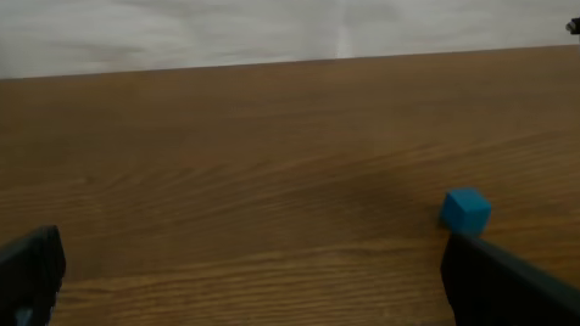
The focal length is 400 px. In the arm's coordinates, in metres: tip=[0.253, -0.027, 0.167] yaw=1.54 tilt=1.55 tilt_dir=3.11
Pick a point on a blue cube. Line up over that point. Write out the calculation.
Blue cube: at (464, 212)
Spot straight below the gripper: below the image
Offset right in the image: about 0.166 m
Offset up in the image: about 0.188 m
Image right, in the arm's axes = (cos(yaw), sin(yaw)) = (cos(1.54), sin(1.54)) = (0.031, 1.000)
Image up, in the arm's axes = (-sin(yaw), cos(yaw)) = (-1.000, 0.031)
Move = offset right * image right + offset up * image up = 0.166 * (0.031, 1.000) + 0.188 * (-1.000, 0.031) = (-0.183, 0.172) m
Target = tip + move = (0.253, -0.027) + (-0.183, 0.172) = (0.070, 0.145) m
Distance to move = sqrt((-0.183)^2 + 0.172^2) = 0.251 m
Lined up already (within 0.02 m)? 0.251 >= 0.02, so no
